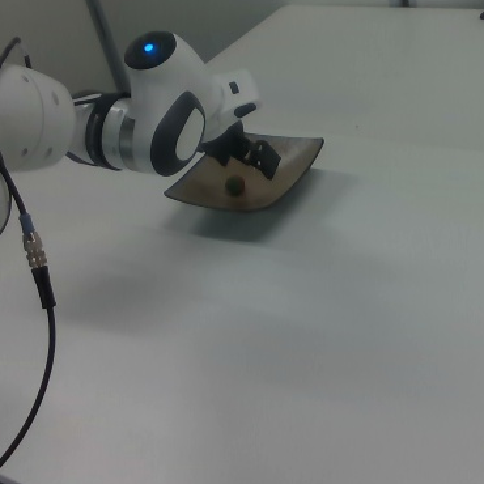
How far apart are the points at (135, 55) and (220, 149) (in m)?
0.221
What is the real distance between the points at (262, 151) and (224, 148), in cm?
5.8
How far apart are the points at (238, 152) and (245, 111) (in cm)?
10.2
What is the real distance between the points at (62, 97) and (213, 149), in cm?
37.9
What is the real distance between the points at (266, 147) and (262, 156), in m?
0.016
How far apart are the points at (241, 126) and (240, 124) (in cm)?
0.5
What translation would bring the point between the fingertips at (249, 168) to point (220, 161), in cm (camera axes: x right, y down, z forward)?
-4.7, -1.1, -0.5
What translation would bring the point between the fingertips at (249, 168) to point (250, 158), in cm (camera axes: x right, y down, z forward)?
1.0, -1.3, -7.2
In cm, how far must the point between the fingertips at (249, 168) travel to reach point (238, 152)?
9.5
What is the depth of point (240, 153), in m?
1.215
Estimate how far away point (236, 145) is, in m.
1.183
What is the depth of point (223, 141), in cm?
115.9
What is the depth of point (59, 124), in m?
0.795
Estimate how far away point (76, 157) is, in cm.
104.5
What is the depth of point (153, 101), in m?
0.992
